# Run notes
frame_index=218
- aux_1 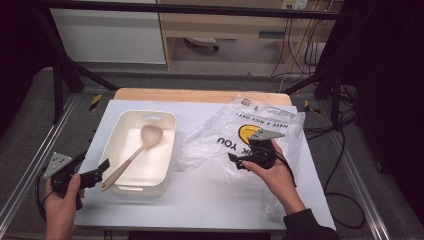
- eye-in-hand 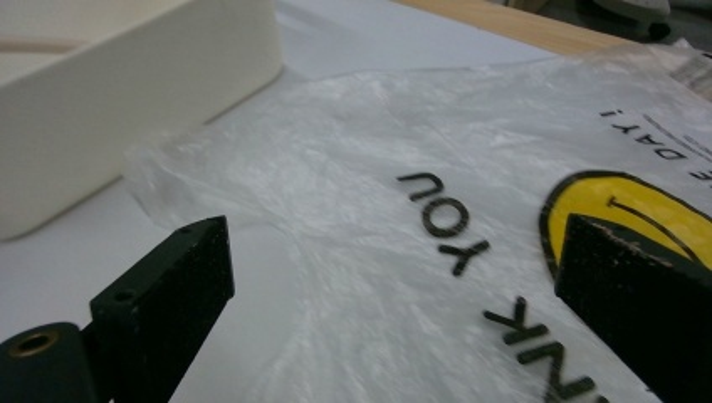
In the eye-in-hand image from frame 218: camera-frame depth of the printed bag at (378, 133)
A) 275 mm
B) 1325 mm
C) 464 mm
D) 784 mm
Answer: A
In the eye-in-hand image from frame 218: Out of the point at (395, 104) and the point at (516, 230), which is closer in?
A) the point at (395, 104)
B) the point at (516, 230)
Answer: B
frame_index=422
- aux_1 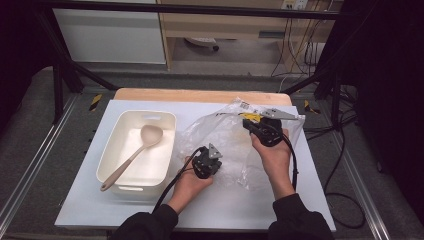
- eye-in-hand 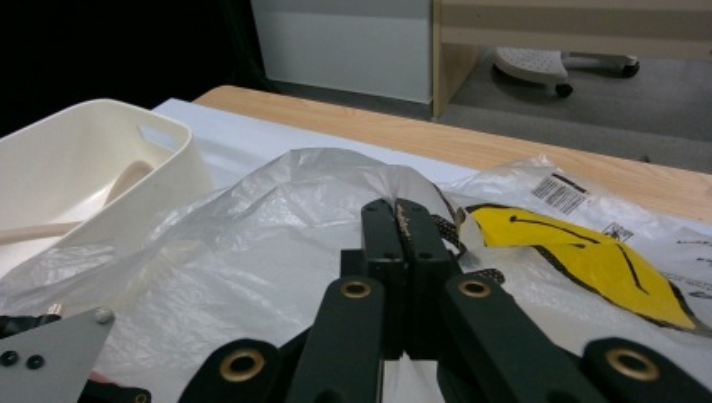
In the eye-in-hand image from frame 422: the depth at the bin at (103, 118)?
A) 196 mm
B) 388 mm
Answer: B
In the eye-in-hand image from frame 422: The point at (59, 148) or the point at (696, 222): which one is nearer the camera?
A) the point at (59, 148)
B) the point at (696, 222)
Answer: B
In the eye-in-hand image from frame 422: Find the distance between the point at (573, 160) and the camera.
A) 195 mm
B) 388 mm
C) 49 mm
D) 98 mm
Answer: B
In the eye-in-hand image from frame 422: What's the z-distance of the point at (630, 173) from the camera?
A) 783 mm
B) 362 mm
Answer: B
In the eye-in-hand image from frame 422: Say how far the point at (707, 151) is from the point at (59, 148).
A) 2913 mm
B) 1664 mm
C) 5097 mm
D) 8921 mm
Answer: B
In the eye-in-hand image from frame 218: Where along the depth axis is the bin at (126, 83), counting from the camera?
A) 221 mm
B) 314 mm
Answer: A
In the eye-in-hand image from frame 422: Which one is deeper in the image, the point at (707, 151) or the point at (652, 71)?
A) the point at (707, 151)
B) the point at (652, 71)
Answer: B
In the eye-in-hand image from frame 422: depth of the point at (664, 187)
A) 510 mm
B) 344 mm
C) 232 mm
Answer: B
